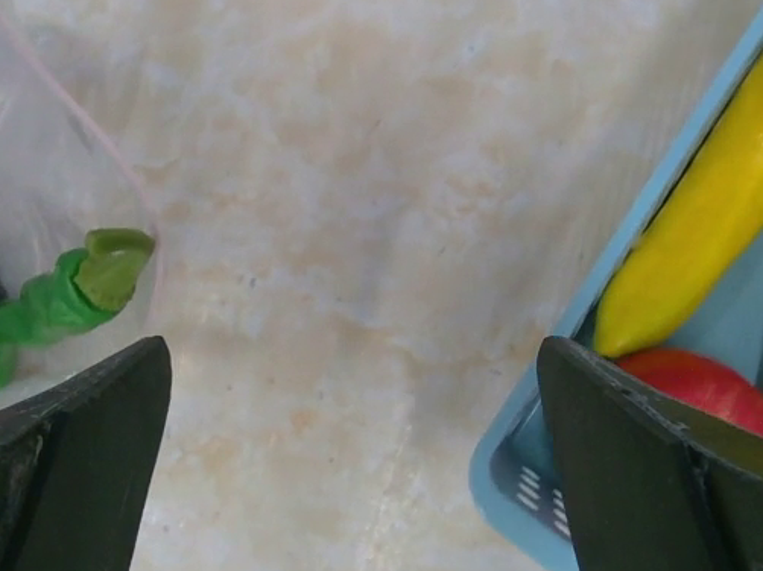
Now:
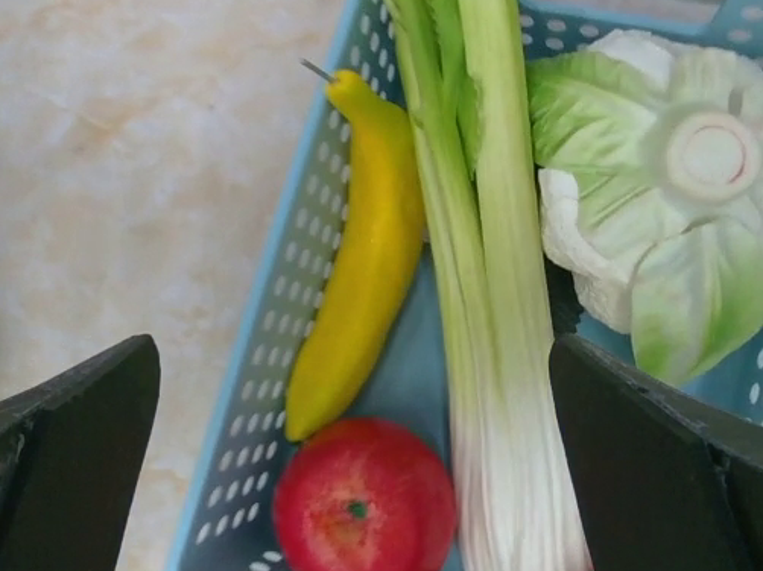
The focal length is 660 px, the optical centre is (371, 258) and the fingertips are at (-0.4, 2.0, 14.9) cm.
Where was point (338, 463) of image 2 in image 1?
[701, 394]
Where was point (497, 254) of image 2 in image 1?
out of view
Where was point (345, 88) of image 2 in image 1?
out of view
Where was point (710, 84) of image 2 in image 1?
out of view
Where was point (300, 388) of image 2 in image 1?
[624, 302]
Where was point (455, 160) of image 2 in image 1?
out of view
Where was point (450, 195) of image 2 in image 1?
out of view
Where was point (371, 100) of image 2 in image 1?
out of view
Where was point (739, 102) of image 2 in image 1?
out of view
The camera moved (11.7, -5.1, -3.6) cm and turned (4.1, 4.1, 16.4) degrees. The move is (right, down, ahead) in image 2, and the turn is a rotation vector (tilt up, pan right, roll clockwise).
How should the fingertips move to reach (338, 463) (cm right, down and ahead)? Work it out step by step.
In image 1: (701, 394)
Lens distortion: small
Corrected for the turn = (701, 394) rotated by (-4.1, -4.1, -16.4) degrees = (679, 347)
Disparity in x = 679 - 338 = 341 px
Pixels from centre = 679 - 371 = 308 px
Depth = (focal length * move right - pixels from centre * move ahead) / disparity = (660 * 11.7 - 308 * (-3.6)) / 341 = (7722 - (-1108.8)) / 341 = 8830.8 / 341 = 25.9 cm
Right of the camera = (x - centre x) * depth / focal length = (338 - 371) * 25.9 / 660 = -1.3 cm
Down from the camera = (y - centre y) * depth / focal length = (463 - 258) * 25.9 / 660 = 8.0 cm
From the fingertips = (right, down, depth) - fingertips = (-1.3, 8.0, 25.9) - (-0.4, 2.0, 14.9) = (-0.9, 6.0, 11.0) cm
If I closed now, would that point be between the fingertips? no
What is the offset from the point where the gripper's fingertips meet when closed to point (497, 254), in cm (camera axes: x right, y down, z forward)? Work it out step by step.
In image 1: out of view, so can't triangulate
Estimated depth: about 25.9 cm
Right of the camera = (x - centre x) * depth / focal length = (497 - 371) * 25.9 / 660 = 4.9 cm
Down from the camera = (y - centre y) * depth / focal length = (254 - 258) * 25.9 / 660 = -0.2 cm
From the fingertips = (right, down, depth) - fingertips = (4.9, -0.2, 25.9) - (-0.4, 2.0, 14.9) = (5.3, -2.2, 11.0) cm
If I closed now, would that point be between the fingertips? no
